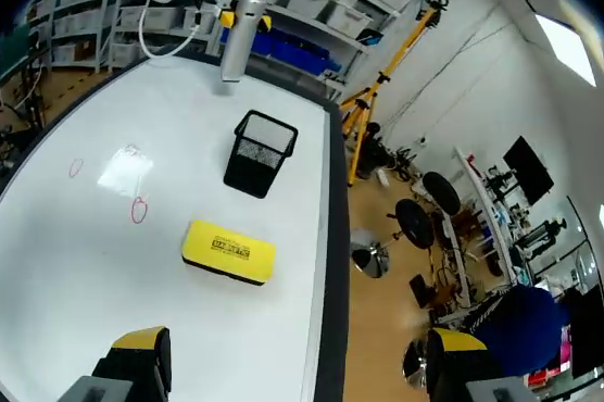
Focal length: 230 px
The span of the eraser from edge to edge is 2.1 inches.
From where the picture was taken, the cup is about 10.7 inches away.
